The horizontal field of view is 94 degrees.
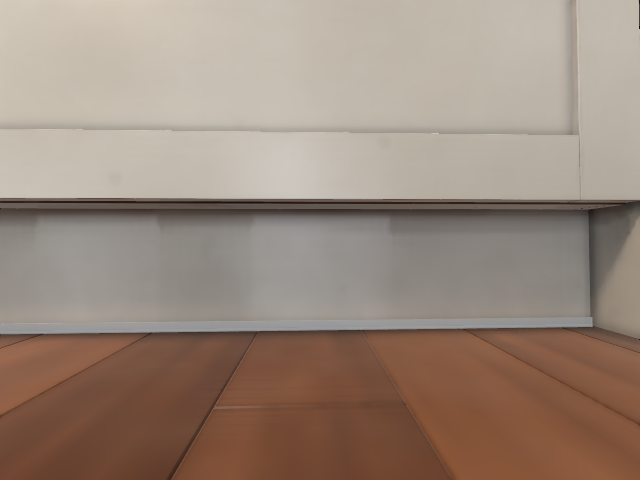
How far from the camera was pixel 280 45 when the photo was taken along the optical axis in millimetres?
315

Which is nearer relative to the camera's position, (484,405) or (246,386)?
(484,405)

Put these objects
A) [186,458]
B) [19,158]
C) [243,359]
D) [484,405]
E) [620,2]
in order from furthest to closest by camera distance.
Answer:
[620,2], [19,158], [243,359], [484,405], [186,458]

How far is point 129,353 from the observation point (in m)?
0.29

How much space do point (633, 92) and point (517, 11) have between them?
0.15 metres

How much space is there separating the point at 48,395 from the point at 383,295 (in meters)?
0.32

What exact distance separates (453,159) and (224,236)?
27.5cm

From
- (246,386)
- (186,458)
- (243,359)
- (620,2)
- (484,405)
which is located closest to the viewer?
(186,458)

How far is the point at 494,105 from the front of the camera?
12.68 inches

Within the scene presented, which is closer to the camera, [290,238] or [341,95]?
[341,95]

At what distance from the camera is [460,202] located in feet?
1.09

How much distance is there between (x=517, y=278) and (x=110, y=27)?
54.6 cm

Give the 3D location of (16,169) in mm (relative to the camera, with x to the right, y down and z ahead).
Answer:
(-302, -70, 295)

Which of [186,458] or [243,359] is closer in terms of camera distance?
[186,458]

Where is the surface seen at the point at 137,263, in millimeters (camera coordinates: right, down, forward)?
(-222, 29, 361)

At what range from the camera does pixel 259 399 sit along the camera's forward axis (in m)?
0.20

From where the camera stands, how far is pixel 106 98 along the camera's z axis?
1.009ft

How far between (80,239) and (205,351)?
0.22 meters

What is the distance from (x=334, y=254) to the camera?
370 millimetres

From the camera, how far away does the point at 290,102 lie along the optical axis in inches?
12.37

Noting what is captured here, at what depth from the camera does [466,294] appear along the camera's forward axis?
0.38 meters

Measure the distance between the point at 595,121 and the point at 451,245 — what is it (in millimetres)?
194

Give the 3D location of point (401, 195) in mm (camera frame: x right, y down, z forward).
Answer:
(85, -46, 309)
